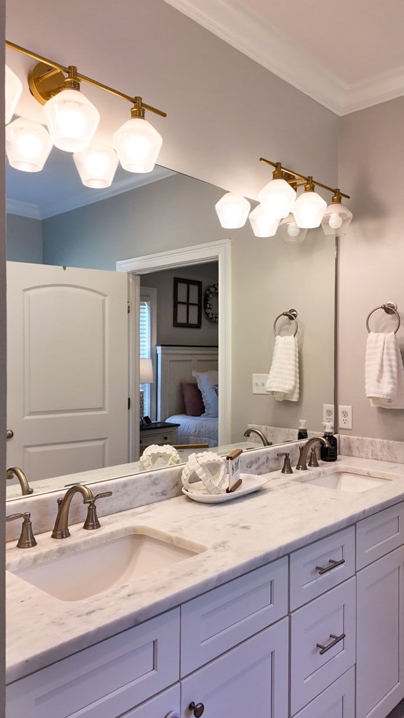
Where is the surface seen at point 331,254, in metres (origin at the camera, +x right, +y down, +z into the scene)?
(0.64, -0.52, 2.59)

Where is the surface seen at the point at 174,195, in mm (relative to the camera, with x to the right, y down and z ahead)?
(-98, -592, 1891)

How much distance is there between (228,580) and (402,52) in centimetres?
220

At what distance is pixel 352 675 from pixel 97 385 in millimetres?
1231

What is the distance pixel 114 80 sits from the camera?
5.29ft

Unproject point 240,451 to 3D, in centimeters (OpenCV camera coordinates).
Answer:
(14, 33, 186)

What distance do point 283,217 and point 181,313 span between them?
70 centimetres

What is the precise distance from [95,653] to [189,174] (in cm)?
155

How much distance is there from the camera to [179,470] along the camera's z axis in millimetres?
1812

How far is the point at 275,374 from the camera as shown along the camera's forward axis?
7.77ft

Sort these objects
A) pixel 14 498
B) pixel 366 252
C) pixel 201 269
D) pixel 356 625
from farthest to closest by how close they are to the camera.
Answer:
pixel 366 252 > pixel 201 269 > pixel 356 625 > pixel 14 498

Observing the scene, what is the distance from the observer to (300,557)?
1422 millimetres

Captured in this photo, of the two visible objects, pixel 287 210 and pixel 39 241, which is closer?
pixel 39 241

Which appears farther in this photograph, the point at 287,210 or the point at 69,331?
the point at 287,210

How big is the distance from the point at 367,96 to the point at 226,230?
105cm

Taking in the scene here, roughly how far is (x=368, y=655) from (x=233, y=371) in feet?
3.68

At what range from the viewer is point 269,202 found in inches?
84.3

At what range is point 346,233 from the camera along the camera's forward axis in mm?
2533

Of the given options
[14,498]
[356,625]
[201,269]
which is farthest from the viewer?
[201,269]

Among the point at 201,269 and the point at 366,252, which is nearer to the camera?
the point at 201,269

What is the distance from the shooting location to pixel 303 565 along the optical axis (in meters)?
1.43

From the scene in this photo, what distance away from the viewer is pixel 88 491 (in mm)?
1419

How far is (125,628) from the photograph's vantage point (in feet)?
3.17
